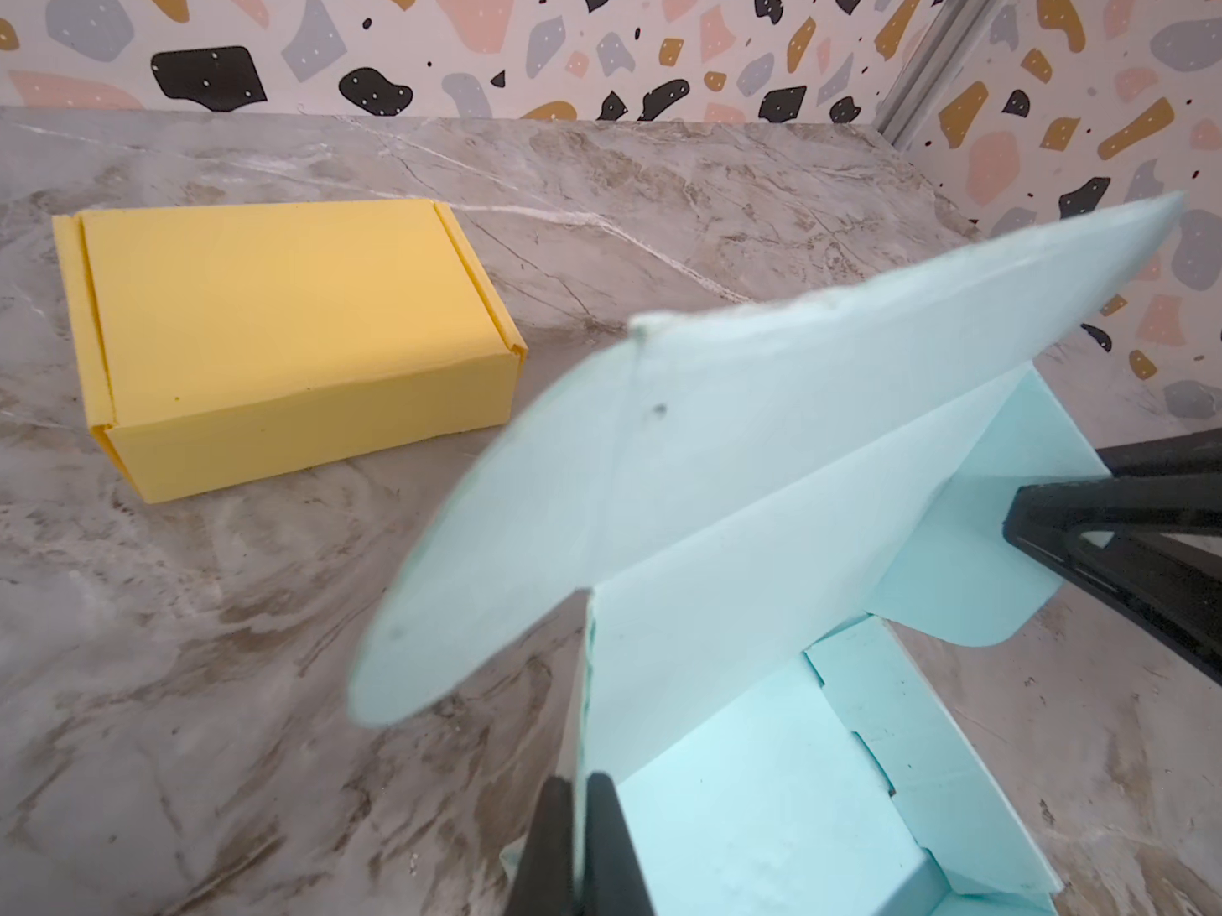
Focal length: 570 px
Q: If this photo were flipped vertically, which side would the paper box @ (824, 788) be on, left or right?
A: Right
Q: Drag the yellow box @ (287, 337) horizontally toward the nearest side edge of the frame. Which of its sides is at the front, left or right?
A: Left
